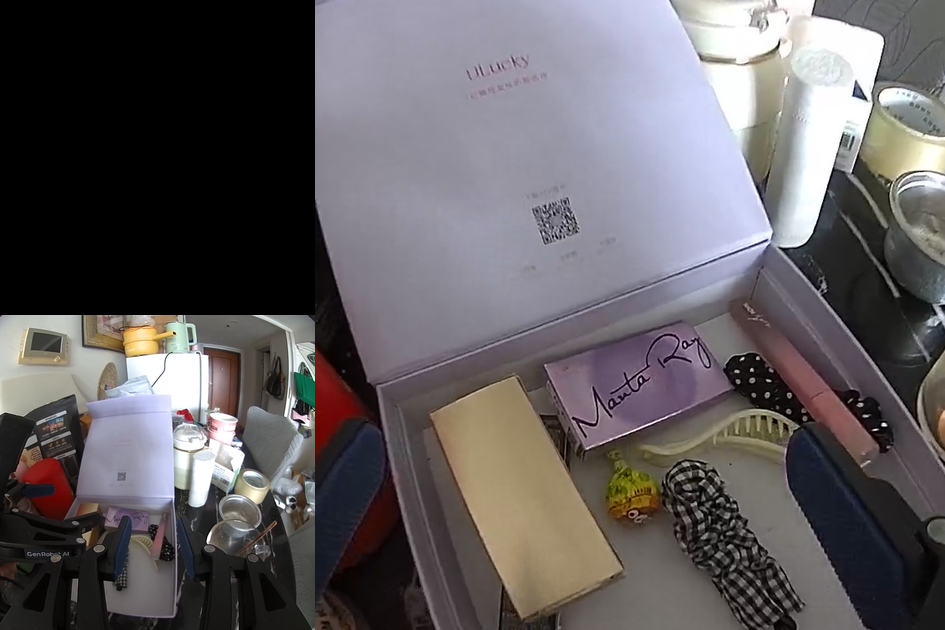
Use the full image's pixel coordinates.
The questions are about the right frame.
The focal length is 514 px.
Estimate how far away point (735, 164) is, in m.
0.268
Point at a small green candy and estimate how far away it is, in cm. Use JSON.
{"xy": [627, 488], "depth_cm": 22.1}
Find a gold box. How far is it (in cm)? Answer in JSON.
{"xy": [525, 504], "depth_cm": 18.8}
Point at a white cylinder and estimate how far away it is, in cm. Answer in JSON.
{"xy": [812, 147], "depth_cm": 27.9}
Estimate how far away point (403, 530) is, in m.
0.237
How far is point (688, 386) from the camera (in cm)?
25.6
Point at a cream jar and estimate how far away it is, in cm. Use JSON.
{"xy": [730, 29], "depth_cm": 26.8}
